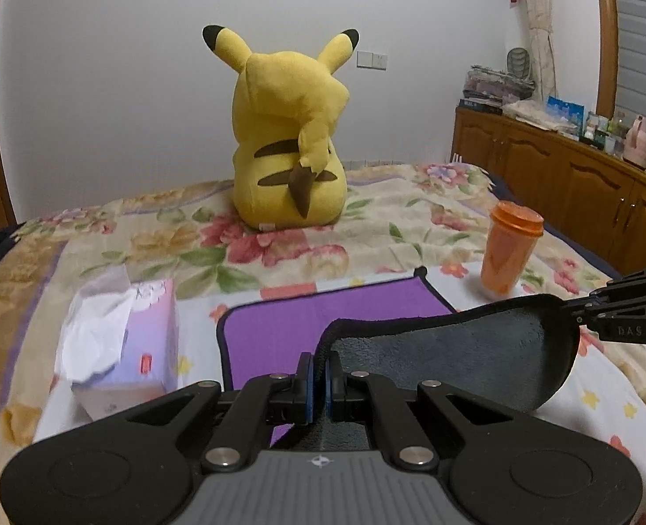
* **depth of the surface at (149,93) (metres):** 1.162
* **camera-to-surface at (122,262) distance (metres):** 0.508
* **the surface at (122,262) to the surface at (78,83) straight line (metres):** 1.200
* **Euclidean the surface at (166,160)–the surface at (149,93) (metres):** 0.338
